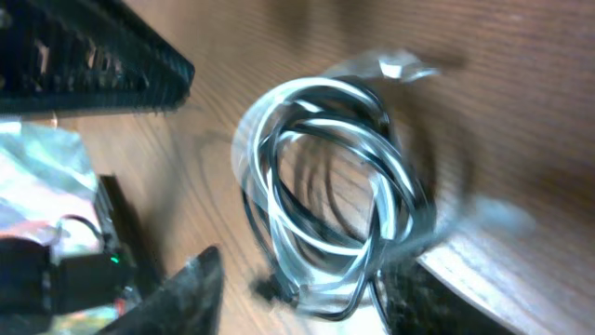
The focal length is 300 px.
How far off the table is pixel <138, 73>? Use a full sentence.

Measured up from the table, pixel <138, 73> is at 11.1 centimeters.

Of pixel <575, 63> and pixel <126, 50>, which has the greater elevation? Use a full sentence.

Of pixel <575, 63> and pixel <126, 50>, pixel <126, 50> is higher.

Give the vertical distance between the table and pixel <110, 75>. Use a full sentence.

Measured up from the table, pixel <110, 75> is at 11.9 centimeters.

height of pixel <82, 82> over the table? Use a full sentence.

Measured up from the table, pixel <82, 82> is at 12.7 centimeters.

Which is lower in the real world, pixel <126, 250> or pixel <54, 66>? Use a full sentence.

Of pixel <126, 250> and pixel <54, 66>, pixel <126, 250> is lower.

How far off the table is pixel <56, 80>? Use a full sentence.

Pixel <56, 80> is 13.5 centimeters above the table.

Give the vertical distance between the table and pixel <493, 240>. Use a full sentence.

Pixel <493, 240> is 0.0 centimeters above the table.

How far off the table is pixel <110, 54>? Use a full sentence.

Measured up from the table, pixel <110, 54> is at 12.1 centimeters.

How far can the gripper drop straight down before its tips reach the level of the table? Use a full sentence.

The fingertips are 8.1 centimeters off the table.

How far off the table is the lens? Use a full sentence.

The camera is 15.0 centimeters above the table.

